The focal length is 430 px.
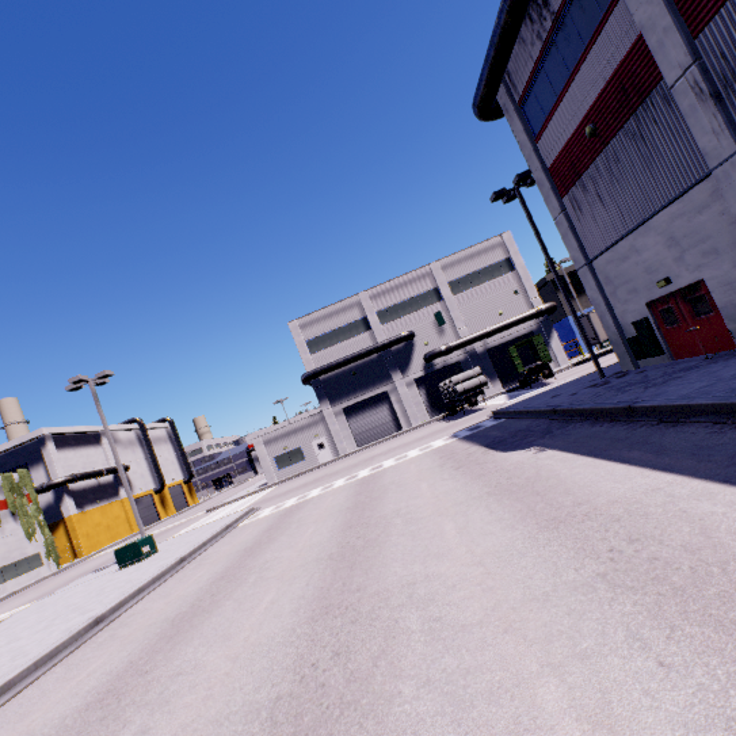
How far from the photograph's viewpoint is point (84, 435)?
56.7 metres

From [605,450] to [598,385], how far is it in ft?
32.5

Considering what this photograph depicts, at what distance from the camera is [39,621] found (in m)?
14.4

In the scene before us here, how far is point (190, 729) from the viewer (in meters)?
4.60

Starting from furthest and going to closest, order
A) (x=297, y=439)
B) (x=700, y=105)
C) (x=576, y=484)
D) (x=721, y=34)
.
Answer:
(x=297, y=439), (x=700, y=105), (x=721, y=34), (x=576, y=484)

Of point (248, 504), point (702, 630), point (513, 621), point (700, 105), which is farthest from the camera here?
point (248, 504)

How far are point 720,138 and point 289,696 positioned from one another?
1519cm

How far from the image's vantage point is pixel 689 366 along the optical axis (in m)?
13.9

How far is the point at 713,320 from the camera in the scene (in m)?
14.2

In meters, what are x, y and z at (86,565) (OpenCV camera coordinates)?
(-24.36, 17.14, 35.90)

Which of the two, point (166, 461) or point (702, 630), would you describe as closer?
point (702, 630)

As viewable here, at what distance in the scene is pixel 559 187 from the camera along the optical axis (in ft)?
63.5

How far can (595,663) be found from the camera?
339cm

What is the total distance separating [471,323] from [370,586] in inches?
1606

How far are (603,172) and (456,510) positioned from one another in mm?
14058

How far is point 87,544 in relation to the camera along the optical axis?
4872 cm

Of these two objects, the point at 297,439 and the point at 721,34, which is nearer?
the point at 721,34

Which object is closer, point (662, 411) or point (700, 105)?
point (662, 411)

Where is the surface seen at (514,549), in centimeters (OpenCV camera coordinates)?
(206, 257, 608)

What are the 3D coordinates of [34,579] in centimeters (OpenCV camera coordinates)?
(-3280, 2084, 4063)

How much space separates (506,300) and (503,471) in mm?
37385

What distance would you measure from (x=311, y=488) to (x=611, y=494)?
2071 centimetres

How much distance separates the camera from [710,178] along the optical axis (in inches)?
489
